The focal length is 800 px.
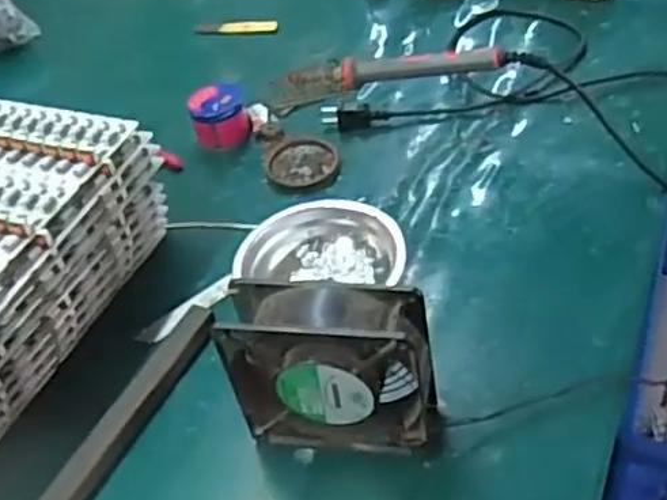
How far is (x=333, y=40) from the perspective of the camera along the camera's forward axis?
87.5 cm

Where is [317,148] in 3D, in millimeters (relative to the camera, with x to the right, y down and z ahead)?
(-15, -94, 745)

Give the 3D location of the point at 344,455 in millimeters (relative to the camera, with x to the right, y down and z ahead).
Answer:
(8, 134, 531)

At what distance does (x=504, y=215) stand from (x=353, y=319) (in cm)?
24.8

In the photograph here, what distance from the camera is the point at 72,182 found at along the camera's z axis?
0.569 metres

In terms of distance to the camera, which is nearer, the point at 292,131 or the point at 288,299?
the point at 288,299

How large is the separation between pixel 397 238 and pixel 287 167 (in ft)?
0.542

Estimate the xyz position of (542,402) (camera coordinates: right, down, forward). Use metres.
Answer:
(0.137, 0.100, 0.524)

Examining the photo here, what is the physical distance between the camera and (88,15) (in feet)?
3.352

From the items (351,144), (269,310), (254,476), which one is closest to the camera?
(269,310)

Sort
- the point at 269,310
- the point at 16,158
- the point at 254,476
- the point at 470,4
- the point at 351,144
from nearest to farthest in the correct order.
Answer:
the point at 269,310 < the point at 254,476 < the point at 16,158 < the point at 351,144 < the point at 470,4

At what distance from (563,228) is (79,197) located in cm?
36.6

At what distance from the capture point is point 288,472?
53.4cm

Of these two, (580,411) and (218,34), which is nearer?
(580,411)

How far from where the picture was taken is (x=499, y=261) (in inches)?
24.75

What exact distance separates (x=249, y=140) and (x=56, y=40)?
1.253ft

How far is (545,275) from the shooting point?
0.600 metres

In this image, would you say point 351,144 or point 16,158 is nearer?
point 16,158

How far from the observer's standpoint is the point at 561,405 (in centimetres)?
51.5

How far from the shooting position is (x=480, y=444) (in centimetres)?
51.5

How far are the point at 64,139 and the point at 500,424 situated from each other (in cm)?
36.9

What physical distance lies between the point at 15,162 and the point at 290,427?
0.277 meters

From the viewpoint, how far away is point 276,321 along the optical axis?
46.9 centimetres
